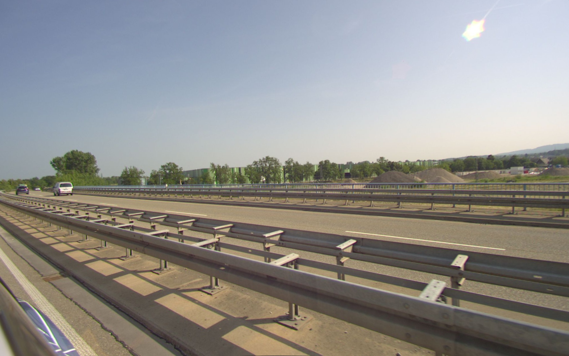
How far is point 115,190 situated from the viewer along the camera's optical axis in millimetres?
36342

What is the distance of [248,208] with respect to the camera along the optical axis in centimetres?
1715

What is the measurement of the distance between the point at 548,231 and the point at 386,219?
4.64 meters

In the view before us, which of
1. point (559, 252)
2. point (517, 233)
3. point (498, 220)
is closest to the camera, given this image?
point (559, 252)

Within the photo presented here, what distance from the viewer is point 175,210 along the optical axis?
17.0 metres

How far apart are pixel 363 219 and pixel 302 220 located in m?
2.47

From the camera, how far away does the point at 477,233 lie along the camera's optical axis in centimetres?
847

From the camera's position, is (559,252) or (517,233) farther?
(517,233)

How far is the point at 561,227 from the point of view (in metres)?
8.86

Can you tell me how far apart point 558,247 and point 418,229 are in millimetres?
3238

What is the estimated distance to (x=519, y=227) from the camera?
9090 mm

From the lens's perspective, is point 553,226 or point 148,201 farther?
point 148,201

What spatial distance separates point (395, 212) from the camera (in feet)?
40.6

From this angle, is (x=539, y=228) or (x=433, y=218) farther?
(x=433, y=218)

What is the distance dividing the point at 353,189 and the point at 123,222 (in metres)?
10.6

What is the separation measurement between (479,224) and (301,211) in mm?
7480

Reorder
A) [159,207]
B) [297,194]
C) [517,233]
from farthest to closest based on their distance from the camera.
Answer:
[159,207] > [297,194] > [517,233]

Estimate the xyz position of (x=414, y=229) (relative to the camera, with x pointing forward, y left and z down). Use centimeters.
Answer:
(919, -418, 160)

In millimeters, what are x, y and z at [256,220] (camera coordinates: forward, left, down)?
(12125, 975, 1742)

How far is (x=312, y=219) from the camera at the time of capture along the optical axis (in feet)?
40.0

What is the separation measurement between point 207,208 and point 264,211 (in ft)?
13.1

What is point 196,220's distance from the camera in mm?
12760

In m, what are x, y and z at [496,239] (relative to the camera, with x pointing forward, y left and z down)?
(7.51, -5.50, 1.55)
